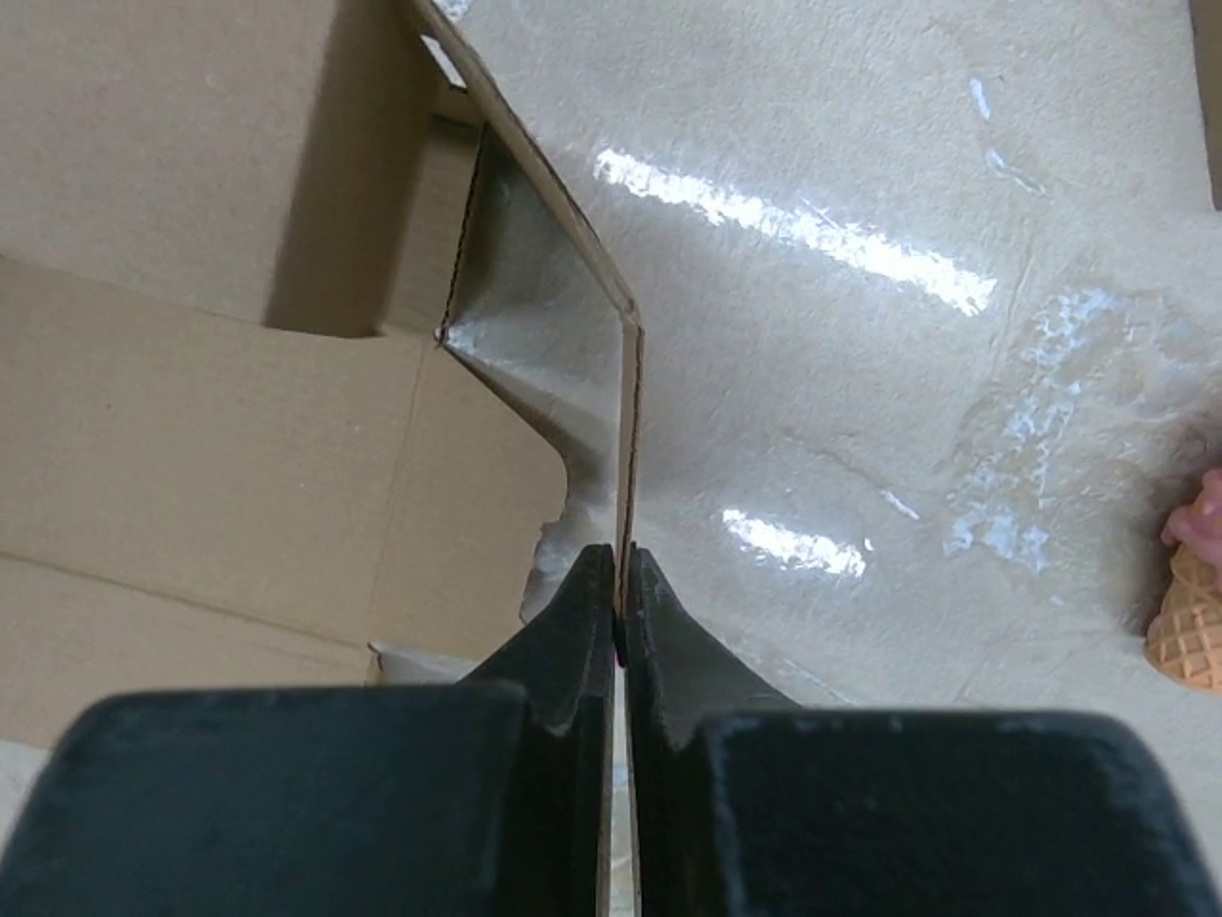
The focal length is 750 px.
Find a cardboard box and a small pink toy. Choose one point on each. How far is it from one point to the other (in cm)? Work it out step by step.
Cardboard box: pixel (243, 505), depth ≈ 20.0 cm
Small pink toy: pixel (1186, 631), depth ≈ 18.8 cm
Offset in the image plane ≈ 24.7 cm
Depth offset = 20.0 - 18.8 = 1.2 cm
Total distance = √(offset in the image plane² + depth offset²) = √(24.7² + 1.2²) = 24.7 cm
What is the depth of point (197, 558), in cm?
20.5
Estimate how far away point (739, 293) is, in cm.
18.4
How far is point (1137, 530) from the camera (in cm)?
20.0
